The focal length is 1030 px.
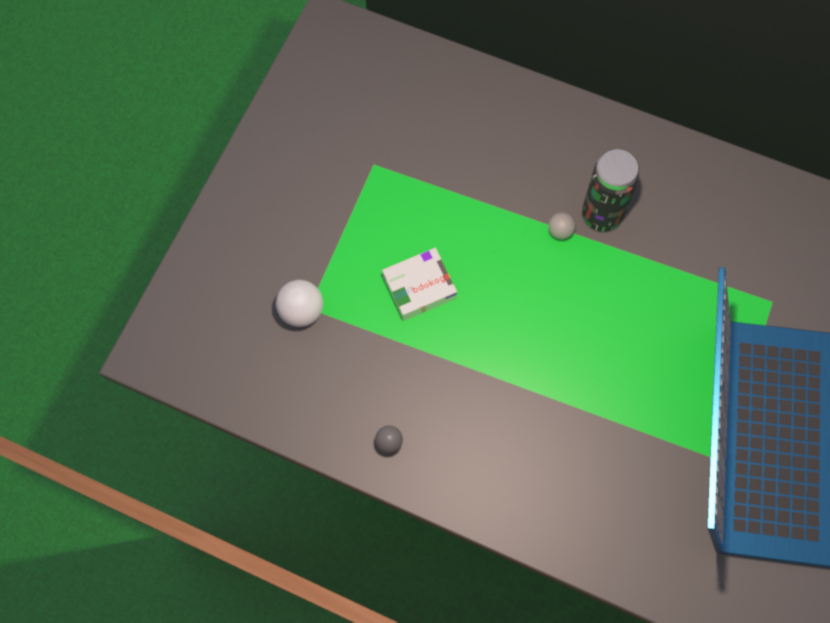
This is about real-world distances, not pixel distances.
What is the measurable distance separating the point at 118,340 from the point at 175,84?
4.099 ft

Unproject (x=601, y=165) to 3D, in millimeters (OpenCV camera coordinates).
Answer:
(251, -196, 1394)

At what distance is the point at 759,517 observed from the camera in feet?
4.511

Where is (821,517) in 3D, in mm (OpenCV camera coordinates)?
(540, 274, 1373)

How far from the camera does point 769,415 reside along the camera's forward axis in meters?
1.419

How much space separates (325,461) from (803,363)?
0.679 m

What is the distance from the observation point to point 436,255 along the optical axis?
149.2 centimetres

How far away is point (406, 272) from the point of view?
58.47 inches

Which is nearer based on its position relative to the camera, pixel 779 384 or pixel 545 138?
pixel 779 384

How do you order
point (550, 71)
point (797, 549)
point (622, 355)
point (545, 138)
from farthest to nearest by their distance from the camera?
point (550, 71), point (545, 138), point (622, 355), point (797, 549)

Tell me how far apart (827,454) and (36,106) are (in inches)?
79.60

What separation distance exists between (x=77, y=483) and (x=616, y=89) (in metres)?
1.177

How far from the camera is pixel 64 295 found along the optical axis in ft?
7.871

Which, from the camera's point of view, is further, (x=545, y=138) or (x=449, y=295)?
(x=545, y=138)

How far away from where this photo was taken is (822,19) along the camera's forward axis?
1507mm

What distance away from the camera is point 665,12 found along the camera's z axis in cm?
164.1

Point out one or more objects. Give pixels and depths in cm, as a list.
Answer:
- laptop (769,441): 140.7 cm

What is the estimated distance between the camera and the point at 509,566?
217.2 cm
